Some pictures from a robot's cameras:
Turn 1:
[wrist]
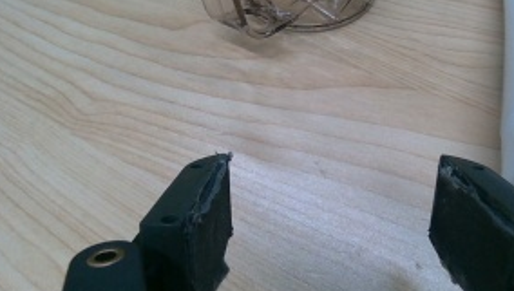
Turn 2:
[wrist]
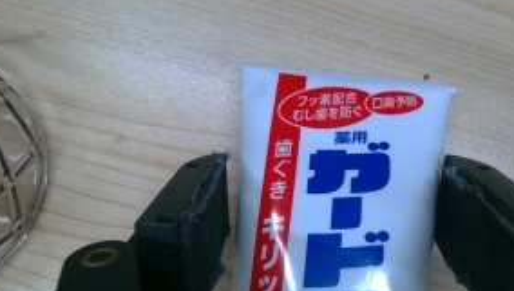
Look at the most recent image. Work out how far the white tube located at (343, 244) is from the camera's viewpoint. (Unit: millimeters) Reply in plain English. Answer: Estimated at 85 mm.
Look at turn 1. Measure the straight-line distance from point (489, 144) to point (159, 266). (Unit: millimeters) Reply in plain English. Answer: Around 126 mm.
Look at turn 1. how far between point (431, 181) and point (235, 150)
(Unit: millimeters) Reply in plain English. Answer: Somewhere around 74 mm.
